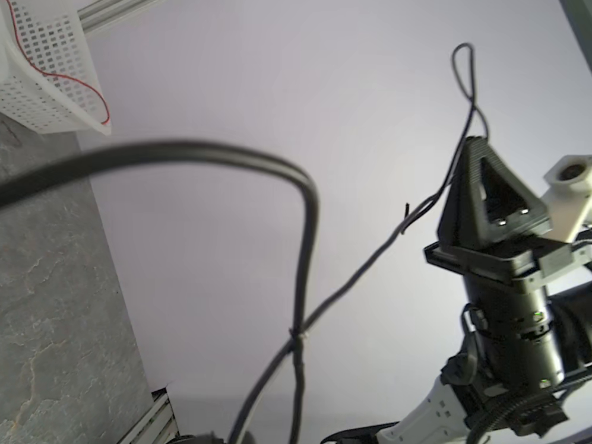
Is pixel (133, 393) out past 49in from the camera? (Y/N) N
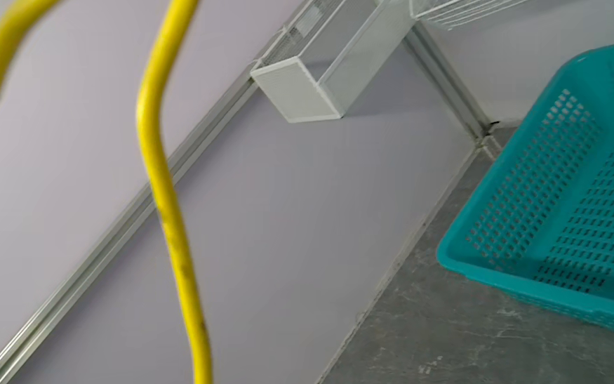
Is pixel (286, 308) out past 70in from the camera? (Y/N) N
